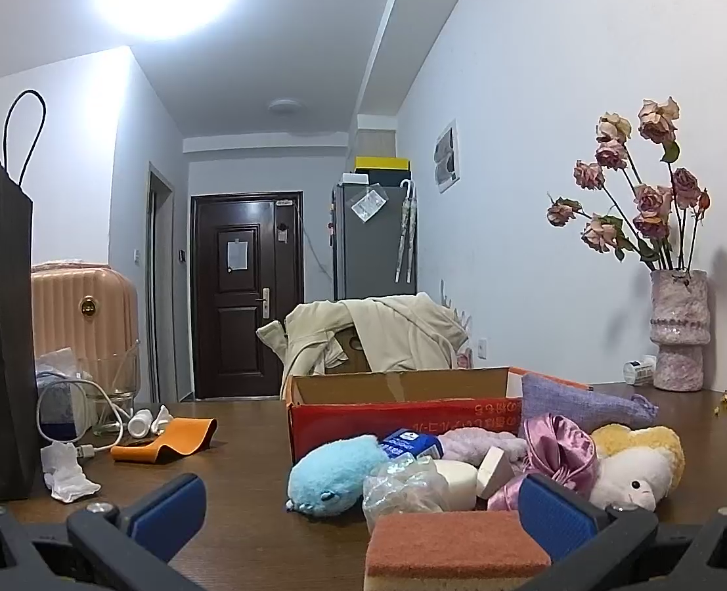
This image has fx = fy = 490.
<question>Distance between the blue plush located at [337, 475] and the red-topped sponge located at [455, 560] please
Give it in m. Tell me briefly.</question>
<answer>They're about 0.14 meters apart.</answer>
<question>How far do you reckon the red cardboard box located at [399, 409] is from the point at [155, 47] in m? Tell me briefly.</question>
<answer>About 3.36 meters.</answer>
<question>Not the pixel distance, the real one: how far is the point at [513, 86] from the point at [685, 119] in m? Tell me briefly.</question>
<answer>I get 0.99 meters.</answer>
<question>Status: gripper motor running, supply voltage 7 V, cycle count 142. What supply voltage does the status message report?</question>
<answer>The reported supply voltage is 7 V.</answer>
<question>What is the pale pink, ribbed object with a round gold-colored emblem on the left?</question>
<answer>A suitcase.</answer>
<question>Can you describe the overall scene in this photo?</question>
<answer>A brown table in a home holds an open box, soft toys, a sponge and other small items, with a vase of flowers on the right. Behind it are a draped cream-colored garment, a grey fridge and a dark front door. Blue-padded gripper fingers show at the bottom of the view.</answer>
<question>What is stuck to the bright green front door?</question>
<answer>The door is dark brown; paper is stuck to it.</answer>
